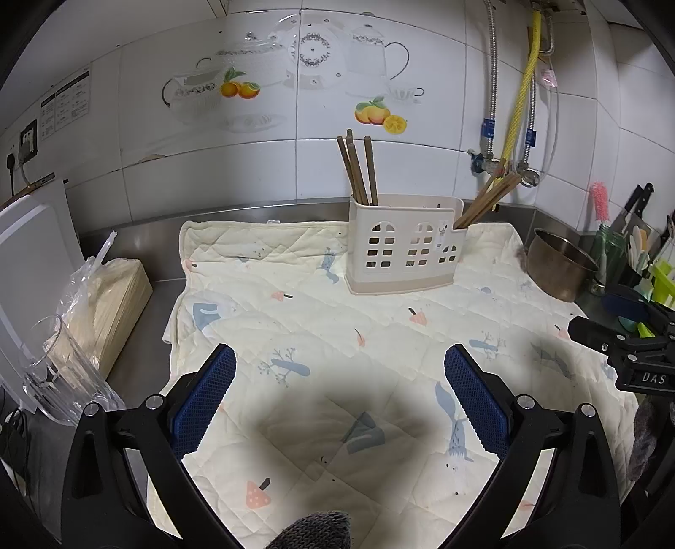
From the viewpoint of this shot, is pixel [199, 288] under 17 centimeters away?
no

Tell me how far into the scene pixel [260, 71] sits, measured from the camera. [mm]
It's roughly 309 millimeters from the lens.

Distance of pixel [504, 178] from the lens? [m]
Estimated at 0.306 meters.

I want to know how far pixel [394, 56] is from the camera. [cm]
Maybe 33.4 centimeters.

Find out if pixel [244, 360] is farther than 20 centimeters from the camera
yes

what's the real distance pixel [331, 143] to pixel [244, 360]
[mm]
Close to 361 millimeters.

